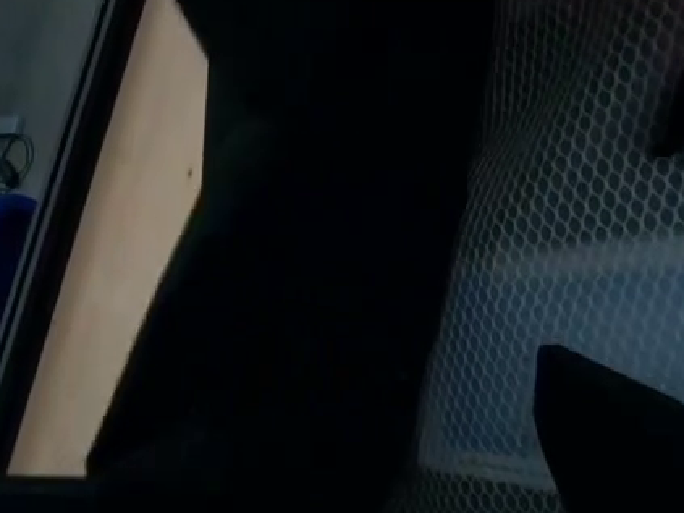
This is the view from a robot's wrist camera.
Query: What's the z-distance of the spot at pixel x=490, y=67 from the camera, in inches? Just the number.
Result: 7.0
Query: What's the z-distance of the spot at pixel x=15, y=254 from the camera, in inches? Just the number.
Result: 45.7
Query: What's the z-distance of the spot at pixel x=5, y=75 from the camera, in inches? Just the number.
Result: 94.6
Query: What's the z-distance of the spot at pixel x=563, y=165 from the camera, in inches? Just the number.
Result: 6.2
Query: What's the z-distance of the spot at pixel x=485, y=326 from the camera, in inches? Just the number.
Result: 6.3
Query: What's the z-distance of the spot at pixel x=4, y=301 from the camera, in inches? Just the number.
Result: 45.1
